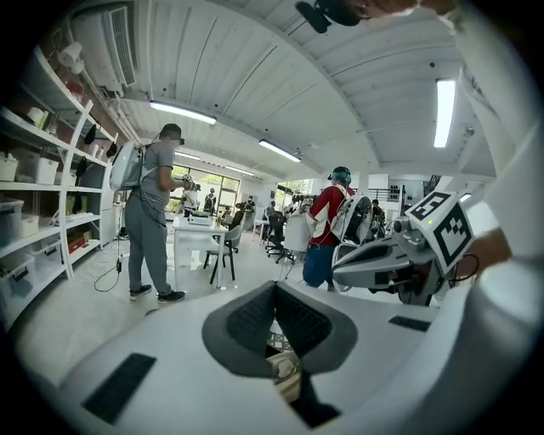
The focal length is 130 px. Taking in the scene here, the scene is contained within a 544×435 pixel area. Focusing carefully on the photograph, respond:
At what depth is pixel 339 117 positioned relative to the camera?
168.0 centimetres

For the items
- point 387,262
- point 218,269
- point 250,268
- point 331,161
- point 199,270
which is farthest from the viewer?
point 331,161

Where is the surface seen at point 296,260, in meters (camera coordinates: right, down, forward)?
(0.610, 1.038, 3.007)

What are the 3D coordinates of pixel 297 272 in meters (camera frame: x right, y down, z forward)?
(0.534, 1.126, 2.503)

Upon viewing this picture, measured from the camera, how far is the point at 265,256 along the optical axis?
315.2cm

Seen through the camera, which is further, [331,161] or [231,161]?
[231,161]

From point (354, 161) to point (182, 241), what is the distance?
406.4 centimetres

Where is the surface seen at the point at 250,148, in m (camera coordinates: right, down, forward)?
(-0.618, -2.067, 3.471)

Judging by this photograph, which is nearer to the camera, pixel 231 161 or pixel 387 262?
pixel 387 262

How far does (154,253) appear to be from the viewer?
81.8 cm

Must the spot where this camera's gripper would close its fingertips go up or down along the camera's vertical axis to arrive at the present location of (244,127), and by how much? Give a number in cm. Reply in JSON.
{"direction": "up", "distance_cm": 202.8}

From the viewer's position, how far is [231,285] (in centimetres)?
163.9

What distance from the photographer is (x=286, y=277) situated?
220.5cm

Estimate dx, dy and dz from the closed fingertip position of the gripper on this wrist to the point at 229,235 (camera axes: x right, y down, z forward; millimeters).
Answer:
(-624, 211, 1735)

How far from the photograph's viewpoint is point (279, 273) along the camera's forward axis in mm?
2336

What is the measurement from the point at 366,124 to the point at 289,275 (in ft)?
10.194

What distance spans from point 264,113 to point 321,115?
1.027 meters

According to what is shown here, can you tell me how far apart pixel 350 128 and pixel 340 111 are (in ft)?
1.485

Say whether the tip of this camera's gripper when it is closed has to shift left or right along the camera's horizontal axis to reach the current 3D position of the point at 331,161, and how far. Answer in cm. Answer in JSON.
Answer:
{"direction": "right", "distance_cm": 172.6}

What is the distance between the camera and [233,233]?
1861mm

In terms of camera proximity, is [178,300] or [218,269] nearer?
[178,300]

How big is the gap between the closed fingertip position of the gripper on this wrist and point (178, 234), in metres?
1.380

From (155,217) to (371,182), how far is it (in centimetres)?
960.4

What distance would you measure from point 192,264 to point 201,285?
2.063ft

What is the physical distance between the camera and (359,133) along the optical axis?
1.816 meters

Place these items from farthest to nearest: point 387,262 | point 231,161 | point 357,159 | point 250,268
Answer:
point 231,161, point 357,159, point 250,268, point 387,262

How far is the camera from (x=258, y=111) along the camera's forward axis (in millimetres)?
1962
